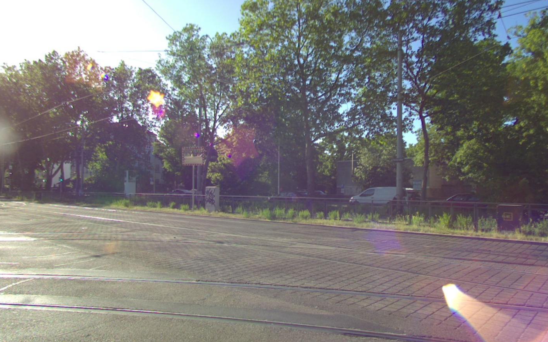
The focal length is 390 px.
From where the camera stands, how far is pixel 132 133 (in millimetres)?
51833

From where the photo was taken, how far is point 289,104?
108ft

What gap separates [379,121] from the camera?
30.9 m

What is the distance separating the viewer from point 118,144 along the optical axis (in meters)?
47.1

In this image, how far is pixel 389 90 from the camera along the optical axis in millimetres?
23845

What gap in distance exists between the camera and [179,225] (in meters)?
15.0

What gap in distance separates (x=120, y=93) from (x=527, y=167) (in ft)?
141

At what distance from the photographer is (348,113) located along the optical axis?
29718 mm

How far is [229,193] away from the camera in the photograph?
32.9 meters

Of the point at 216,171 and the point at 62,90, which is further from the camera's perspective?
the point at 216,171

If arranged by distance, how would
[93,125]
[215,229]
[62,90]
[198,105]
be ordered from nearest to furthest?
1. [215,229]
2. [198,105]
3. [62,90]
4. [93,125]

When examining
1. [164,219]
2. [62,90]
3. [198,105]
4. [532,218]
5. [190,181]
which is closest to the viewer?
[532,218]

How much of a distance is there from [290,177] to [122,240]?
151 ft

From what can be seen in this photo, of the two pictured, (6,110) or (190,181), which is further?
(190,181)

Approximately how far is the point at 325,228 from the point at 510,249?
5.89m

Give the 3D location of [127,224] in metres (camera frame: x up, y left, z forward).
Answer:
(-2.13, 6.02, 15.74)

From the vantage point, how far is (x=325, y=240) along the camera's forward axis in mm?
10847

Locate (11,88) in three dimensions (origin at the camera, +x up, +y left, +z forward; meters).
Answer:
(10.78, 35.19, 51.03)

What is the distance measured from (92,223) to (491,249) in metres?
14.1

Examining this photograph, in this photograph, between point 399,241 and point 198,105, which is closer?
point 399,241

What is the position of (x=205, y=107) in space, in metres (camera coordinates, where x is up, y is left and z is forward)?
(6.35, 7.07, 39.92)

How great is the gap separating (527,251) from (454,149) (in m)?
31.5

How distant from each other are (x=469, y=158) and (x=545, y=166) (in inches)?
684
